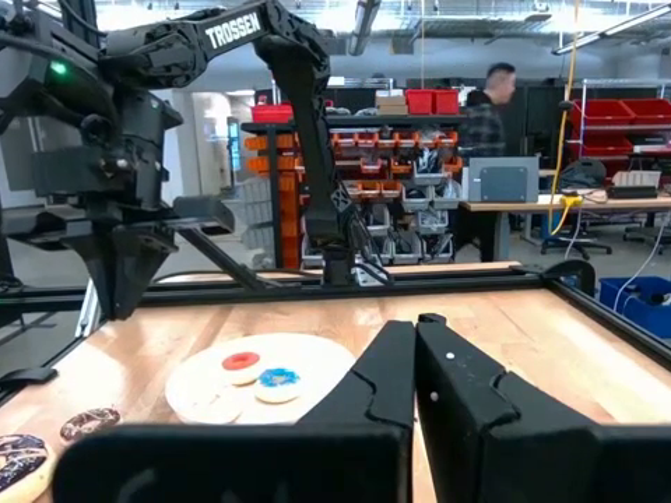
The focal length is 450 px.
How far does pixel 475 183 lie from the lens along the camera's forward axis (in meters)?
2.302

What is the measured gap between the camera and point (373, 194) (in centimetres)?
228.1

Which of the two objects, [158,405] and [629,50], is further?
[629,50]

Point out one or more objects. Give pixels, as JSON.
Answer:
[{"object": "person", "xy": [487, 113]}]

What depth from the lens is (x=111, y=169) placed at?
35.1 cm

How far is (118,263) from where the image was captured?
1.275 ft

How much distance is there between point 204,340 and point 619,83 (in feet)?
17.557

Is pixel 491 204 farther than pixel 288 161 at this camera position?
No

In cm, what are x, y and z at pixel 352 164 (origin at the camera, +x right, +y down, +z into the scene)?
(9.4, -44.5, 230.9)

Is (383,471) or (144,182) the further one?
(144,182)

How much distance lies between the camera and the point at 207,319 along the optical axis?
0.707 metres

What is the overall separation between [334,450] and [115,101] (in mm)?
440

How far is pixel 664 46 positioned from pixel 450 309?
5.680 m

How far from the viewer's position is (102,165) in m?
0.342

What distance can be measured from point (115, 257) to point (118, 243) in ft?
0.058

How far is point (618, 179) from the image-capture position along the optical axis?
241.6 centimetres

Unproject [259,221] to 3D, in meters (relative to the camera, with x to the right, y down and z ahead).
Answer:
(-0.455, -0.182, 2.783)

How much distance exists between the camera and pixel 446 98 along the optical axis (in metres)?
2.296
